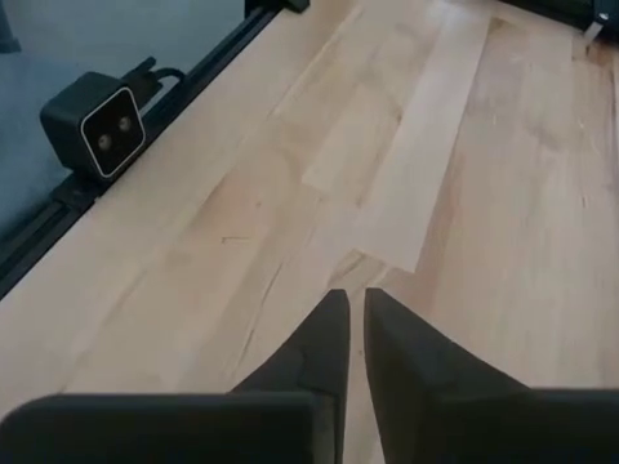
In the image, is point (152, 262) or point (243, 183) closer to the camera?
point (152, 262)

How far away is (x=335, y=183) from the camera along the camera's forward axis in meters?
0.287

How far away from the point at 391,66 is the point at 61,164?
0.275m

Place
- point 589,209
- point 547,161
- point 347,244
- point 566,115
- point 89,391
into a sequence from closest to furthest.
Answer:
point 89,391 < point 347,244 < point 589,209 < point 547,161 < point 566,115

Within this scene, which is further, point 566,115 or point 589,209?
point 566,115

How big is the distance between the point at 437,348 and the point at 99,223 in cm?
22.6

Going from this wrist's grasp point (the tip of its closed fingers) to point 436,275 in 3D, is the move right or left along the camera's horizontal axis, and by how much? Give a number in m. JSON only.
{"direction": "right", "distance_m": 0.065}

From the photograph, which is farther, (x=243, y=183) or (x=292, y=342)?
(x=243, y=183)

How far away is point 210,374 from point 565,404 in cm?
19.2

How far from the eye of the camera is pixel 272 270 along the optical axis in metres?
0.242

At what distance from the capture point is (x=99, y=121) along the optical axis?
230 millimetres

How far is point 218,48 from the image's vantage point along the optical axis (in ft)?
1.173

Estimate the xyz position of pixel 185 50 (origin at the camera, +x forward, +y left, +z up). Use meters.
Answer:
(0.353, 0.103, 0.151)

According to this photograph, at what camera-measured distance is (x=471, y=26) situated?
44.0 cm

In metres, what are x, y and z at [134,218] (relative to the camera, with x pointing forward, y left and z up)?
(0.250, 0.102, 0.008)

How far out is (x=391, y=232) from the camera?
0.883 ft

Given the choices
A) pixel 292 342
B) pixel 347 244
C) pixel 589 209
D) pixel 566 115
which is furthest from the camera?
pixel 566 115

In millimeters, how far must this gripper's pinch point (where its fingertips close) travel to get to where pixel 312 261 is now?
141

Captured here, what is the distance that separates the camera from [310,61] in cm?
36.5

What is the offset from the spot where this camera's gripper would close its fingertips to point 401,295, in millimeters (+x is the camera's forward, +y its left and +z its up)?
(135, -41, -18)

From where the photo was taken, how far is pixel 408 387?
7.1 cm

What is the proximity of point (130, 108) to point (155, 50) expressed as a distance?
13.3 cm

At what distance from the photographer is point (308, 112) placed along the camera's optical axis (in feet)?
1.067

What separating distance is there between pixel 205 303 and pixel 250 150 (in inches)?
4.65

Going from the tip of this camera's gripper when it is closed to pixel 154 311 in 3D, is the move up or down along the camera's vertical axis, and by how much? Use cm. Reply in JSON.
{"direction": "down", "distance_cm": 2.1}

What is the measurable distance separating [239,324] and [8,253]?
5.09 inches

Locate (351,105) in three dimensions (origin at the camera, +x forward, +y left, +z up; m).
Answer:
(0.337, -0.034, 0.101)
